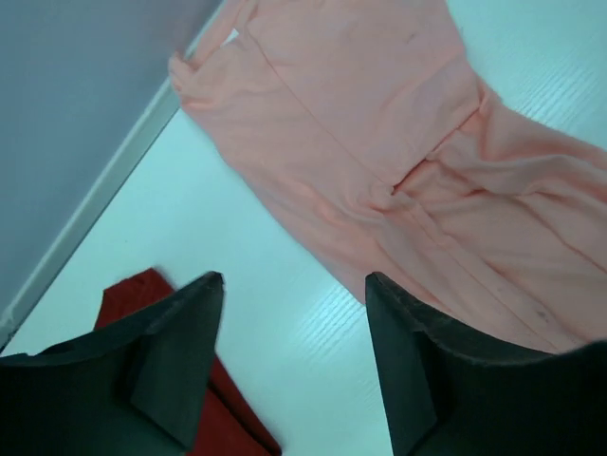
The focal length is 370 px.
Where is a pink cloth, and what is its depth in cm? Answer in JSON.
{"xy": [351, 109], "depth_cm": 34.6}
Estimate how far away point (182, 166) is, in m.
0.42
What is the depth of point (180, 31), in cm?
39.5
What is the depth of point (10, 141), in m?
0.35
